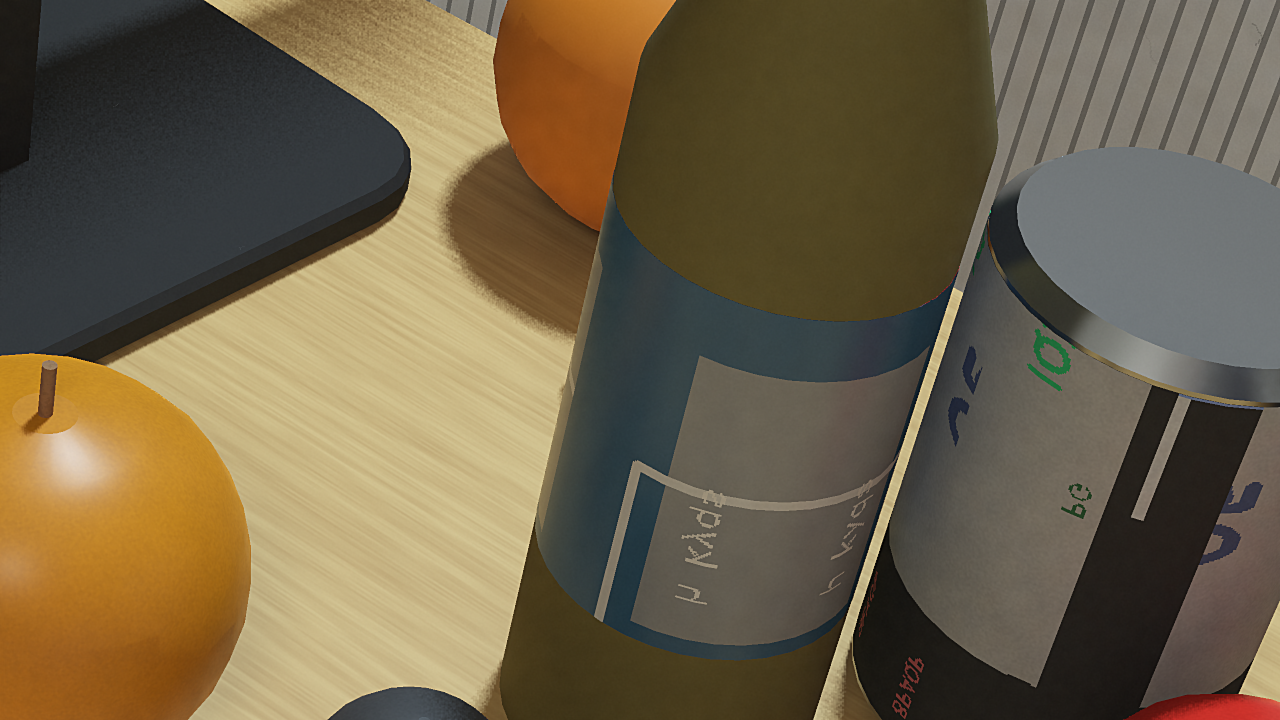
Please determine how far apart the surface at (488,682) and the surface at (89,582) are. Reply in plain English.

About 0.106 meters.

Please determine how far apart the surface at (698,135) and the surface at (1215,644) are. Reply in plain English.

About 0.147 meters.

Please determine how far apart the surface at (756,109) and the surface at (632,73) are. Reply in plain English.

About 0.181 meters.

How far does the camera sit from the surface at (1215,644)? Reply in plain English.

0.517 meters or so.

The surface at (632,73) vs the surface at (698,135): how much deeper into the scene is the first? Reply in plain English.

It's 0.173 meters deeper.

